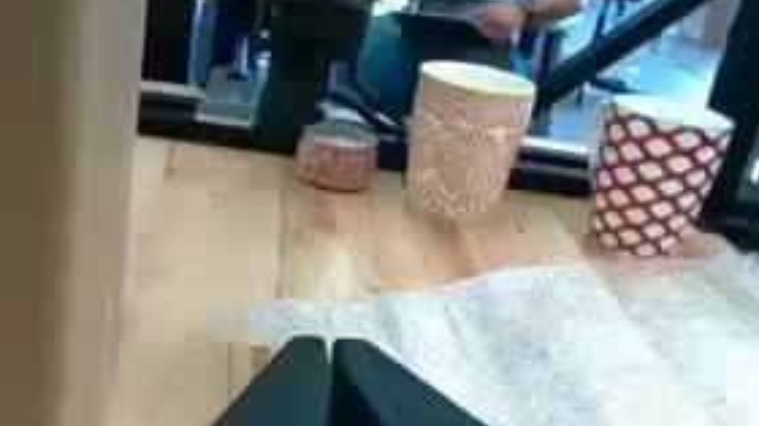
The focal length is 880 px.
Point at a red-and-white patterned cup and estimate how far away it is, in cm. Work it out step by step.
Location: (662, 137)
Edges: (633, 256), (672, 101)
Apparent size = √((672 − 633)² + (256 − 101)²) = 160 px
Physical size ≈ 11.2 cm
Depth = focal length × physical size ÷ apparent size = 880 × 11.2 ÷ 160 = 61.6 cm
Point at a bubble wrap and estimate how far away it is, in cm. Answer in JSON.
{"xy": [679, 381], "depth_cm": 47.3}
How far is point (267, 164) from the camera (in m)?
0.706
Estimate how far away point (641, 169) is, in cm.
60.5
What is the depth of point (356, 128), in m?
0.684
